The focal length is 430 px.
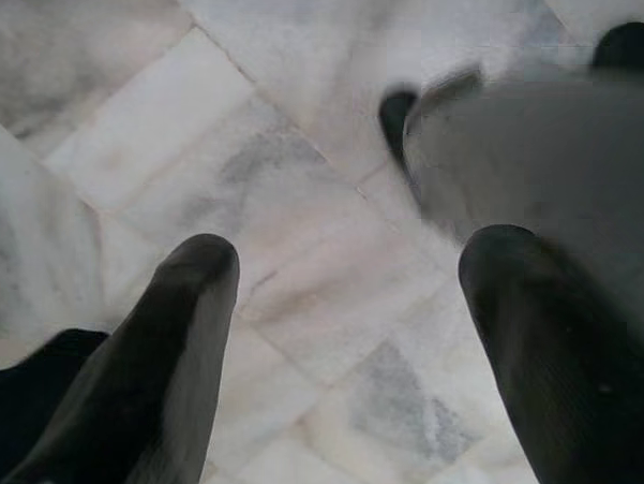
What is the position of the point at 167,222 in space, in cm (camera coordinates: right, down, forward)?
(-22.2, -2.8, 61.0)

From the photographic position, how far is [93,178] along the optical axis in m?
0.60

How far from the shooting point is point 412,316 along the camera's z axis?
2.064 ft

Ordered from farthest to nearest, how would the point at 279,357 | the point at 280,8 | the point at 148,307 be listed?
the point at 279,357 → the point at 280,8 → the point at 148,307

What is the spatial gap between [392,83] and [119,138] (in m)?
0.37

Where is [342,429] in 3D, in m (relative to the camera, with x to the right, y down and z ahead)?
(0.033, 0.307, 0.701)

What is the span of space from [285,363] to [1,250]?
18.58 inches

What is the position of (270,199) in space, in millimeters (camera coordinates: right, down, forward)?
(-71, -59, 590)

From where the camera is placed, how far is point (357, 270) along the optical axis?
0.61 meters

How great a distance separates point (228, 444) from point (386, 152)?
1.790ft

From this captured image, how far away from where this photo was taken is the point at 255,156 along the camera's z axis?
0.57 meters

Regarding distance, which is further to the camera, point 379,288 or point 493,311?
point 379,288

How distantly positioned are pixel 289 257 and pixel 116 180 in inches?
10.52

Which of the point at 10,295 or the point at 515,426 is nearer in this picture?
the point at 515,426

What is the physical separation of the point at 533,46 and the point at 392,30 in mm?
171

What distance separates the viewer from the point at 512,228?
0.318 feet

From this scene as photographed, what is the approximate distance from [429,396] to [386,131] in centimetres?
41.0

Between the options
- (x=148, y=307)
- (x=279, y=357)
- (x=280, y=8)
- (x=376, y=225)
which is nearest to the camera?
(x=148, y=307)

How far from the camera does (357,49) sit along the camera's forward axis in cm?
52.4

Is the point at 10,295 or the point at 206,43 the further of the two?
the point at 10,295

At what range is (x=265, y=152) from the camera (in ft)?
1.87

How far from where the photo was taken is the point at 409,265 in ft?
1.99

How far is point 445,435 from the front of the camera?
69.0 cm
